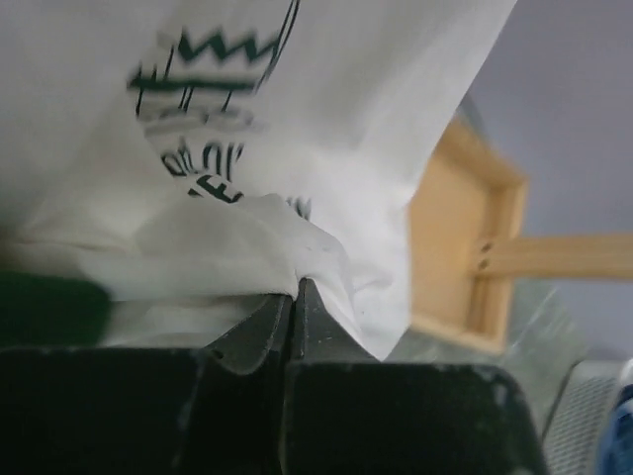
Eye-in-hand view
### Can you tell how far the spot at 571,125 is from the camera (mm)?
It's about 496 millimeters away.

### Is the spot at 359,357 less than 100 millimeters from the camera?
yes

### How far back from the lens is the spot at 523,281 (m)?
Roughly 0.599 meters from the viewpoint.

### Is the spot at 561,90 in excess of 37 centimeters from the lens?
yes

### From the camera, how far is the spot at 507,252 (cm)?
Somewhere near 46.9 centimeters.

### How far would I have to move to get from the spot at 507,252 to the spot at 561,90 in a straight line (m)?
Approximately 0.214 meters.

